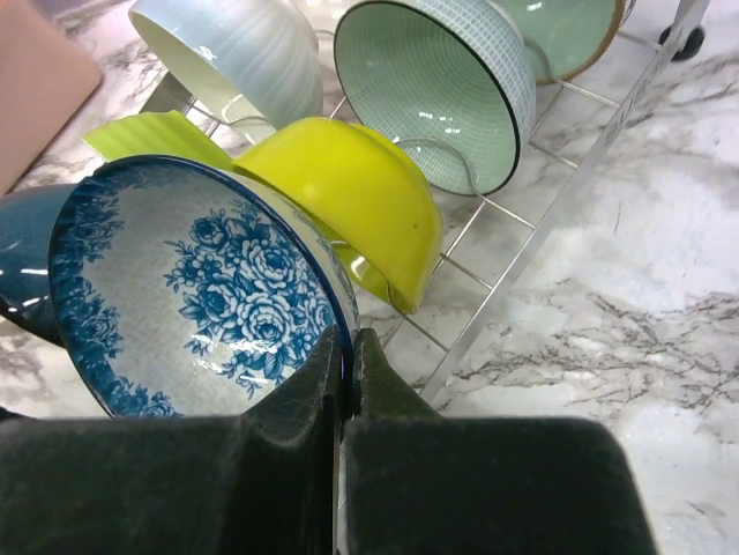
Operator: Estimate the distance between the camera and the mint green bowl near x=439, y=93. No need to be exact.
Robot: Its depth is about 25 cm.
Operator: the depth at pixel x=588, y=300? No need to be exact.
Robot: 26 cm, roughly.
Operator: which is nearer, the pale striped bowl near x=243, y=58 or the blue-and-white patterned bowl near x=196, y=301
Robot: The blue-and-white patterned bowl is the nearer one.
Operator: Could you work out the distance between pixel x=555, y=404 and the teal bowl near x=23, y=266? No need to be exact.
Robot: Roughly 28 cm.
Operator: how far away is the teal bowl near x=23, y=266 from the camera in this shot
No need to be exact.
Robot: Depth: 21 cm.
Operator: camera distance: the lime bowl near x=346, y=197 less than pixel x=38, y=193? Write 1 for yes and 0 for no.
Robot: 1
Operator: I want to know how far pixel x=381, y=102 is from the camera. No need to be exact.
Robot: Close to 26 cm.
